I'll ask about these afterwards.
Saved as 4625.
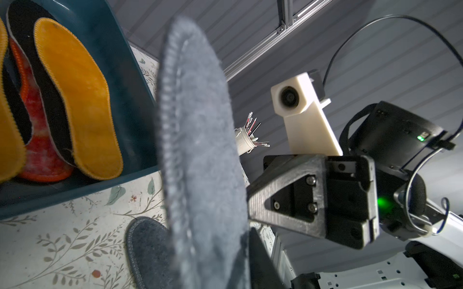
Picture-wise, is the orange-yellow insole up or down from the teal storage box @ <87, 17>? down
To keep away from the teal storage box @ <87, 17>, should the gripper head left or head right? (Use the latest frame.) right
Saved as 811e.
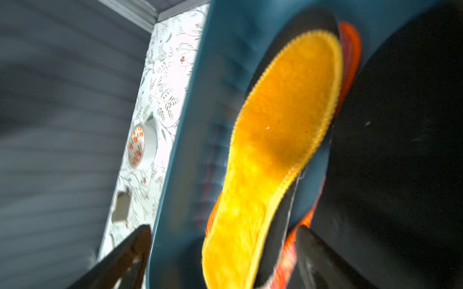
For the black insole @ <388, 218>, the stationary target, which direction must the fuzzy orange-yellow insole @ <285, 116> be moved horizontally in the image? right
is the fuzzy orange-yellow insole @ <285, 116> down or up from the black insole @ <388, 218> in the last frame up
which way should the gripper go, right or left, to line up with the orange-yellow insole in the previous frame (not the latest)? left
